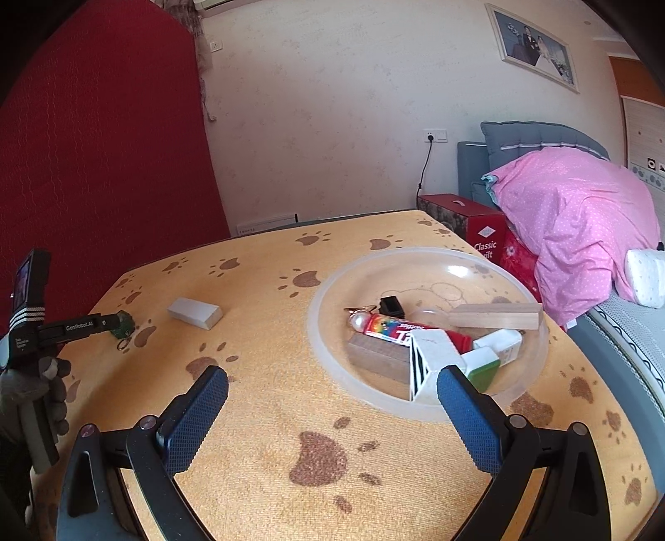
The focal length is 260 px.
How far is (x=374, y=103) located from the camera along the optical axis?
1.221m

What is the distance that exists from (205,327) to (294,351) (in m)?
0.124

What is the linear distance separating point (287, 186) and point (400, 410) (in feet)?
5.071

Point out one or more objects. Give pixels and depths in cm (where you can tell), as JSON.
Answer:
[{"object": "red box", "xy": [474, 227], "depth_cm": 106.8}, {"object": "pink quilt", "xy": [582, 217]}, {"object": "clear plastic bowl", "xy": [324, 333]}, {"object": "green fob", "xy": [123, 323], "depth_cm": 28.2}, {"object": "white block", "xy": [195, 312], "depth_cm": 28.8}]

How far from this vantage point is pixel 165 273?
449 millimetres

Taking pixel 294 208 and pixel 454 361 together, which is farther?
pixel 294 208

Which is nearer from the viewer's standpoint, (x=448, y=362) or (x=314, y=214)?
(x=448, y=362)

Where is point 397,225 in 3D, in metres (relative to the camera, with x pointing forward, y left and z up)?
(0.473, -0.121, 0.130)

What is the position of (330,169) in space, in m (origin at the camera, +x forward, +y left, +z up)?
(1.429, 0.022, 0.751)

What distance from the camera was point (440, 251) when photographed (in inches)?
11.73

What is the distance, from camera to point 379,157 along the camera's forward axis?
1.401 m

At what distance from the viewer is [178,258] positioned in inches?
19.82

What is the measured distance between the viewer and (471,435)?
0.071 metres

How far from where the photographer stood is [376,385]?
195 millimetres

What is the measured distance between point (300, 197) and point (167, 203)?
2.831ft

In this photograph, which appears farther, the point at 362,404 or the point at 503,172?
the point at 503,172

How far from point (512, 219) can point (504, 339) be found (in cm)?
124.7

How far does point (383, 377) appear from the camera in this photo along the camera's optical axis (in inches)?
8.01
